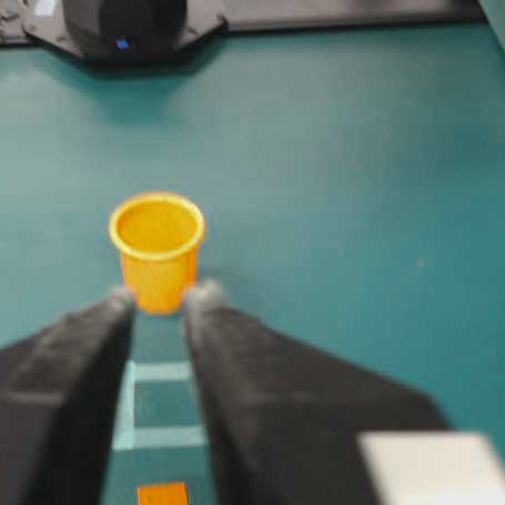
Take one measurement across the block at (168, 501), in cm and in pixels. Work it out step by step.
Actual size ~ 2.5 cm
Endpoints: (138, 503), (188, 501)
Size in the image = sqrt((188 - 138)**2 + (503 - 501)**2) = 50 px
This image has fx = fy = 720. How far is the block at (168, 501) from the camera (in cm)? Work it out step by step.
Distance = focal length * actual size / size in the image = 720 * 2.5 / 50 = 36.0 cm
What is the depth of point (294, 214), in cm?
54.1
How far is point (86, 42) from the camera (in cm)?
66.2
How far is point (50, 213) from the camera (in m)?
0.547
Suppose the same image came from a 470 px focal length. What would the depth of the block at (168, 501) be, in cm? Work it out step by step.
Distance = focal length * actual size / size in the image = 470 * 2.5 / 50 = 23.5 cm
